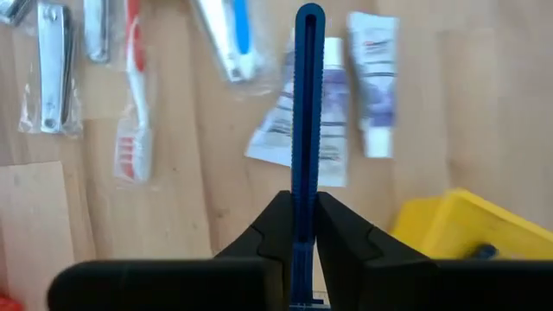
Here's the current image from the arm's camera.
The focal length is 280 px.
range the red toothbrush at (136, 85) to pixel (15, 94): 0.078 m
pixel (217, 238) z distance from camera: 0.199 m
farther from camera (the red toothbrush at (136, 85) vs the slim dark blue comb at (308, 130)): The red toothbrush
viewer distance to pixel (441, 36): 0.210 m
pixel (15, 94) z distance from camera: 0.184 m
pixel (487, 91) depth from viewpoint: 0.215 m
